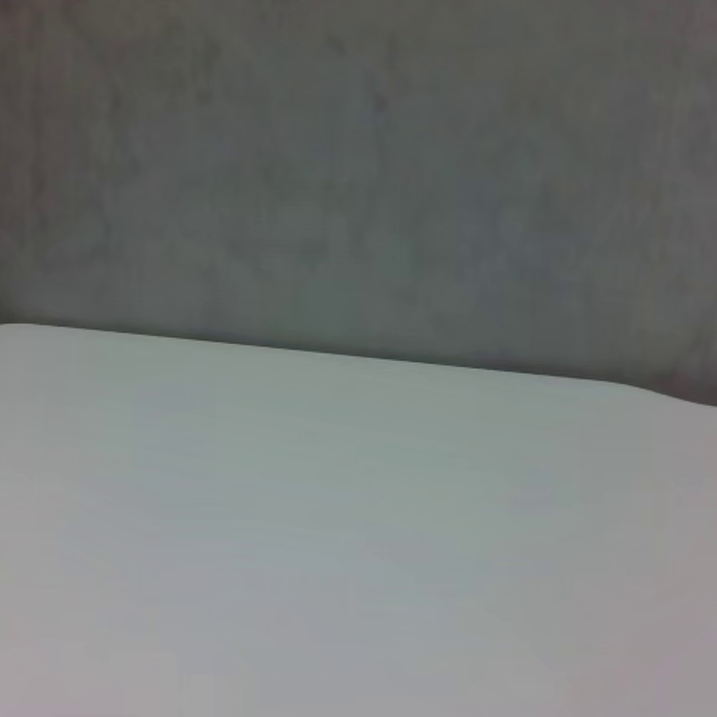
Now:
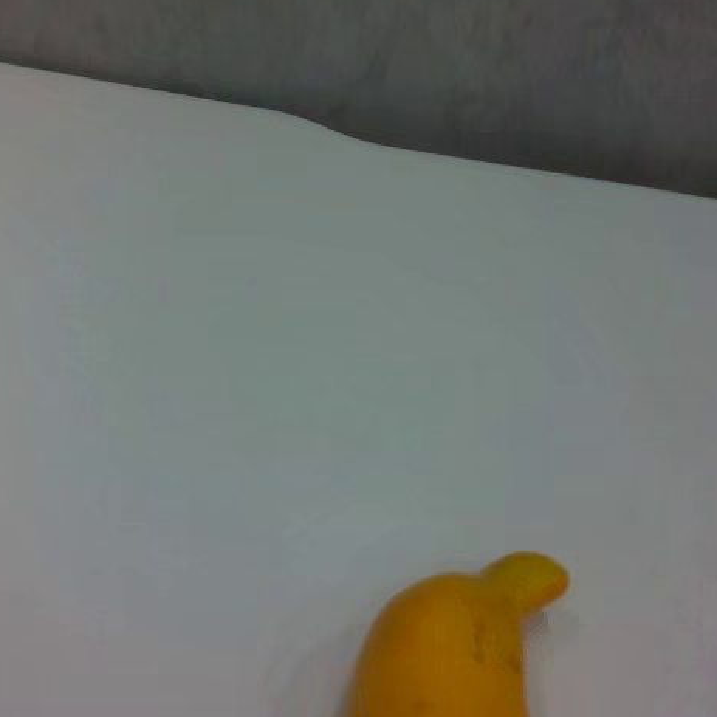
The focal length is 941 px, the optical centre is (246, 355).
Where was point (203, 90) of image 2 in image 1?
[532, 369]
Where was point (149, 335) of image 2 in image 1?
[570, 578]
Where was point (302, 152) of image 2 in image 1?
[648, 416]
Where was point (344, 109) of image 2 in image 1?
[672, 377]
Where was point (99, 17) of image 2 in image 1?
[439, 314]
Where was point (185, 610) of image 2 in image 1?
out of view
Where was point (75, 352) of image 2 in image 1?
[509, 592]
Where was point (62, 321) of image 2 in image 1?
[487, 565]
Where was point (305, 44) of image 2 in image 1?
[630, 322]
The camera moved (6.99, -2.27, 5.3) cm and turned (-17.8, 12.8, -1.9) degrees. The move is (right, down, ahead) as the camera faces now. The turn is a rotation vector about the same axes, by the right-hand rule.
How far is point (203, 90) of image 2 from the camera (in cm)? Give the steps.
In image 1: (532, 369)
Lens distortion: small
With the camera's turn undone = (532, 369) rotated by (17.8, -12.8, 1.9) degrees = (324, 79)
Parallax in x = 324 - 203 = 121 px
Pixels from centre = 324 - 246 = 78 px
Depth = (focal length · move right - pixels from centre · move ahead) / parallax = (941 · 6.99 - 78 · 5.3) / 121 = (6577.59 - 413.4) / 121 = 6164.19 / 121 = 50.9 cm
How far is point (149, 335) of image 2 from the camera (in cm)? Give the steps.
In image 1: (570, 578)
Lens distortion: small
With the camera's turn undone = (570, 578) rotated by (17.8, -12.8, 1.9) degrees = (340, 283)
Parallax in x = 340 - 149 = 191 px
Pixels from centre = 340 - 246 = 94 px
Depth = (focal length · move right - pixels from centre · move ahead) / parallax = (941 · 6.99 - 94 · 5.3) / 191 = (6577.59 - 498.2) / 191 = 6079.39 / 191 = 31.8 cm
